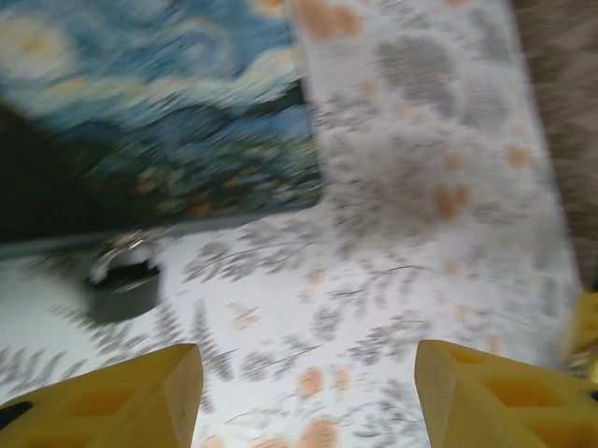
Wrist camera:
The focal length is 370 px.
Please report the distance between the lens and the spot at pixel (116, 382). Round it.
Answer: 3 inches
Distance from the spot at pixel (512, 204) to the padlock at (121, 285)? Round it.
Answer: 19 inches
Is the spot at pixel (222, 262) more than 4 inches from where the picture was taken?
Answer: yes
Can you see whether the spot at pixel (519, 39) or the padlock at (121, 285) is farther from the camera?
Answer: the spot at pixel (519, 39)
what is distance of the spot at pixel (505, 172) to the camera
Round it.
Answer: 19 inches
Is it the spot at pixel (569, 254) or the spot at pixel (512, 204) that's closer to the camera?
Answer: the spot at pixel (512, 204)
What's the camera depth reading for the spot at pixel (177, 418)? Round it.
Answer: 3 inches
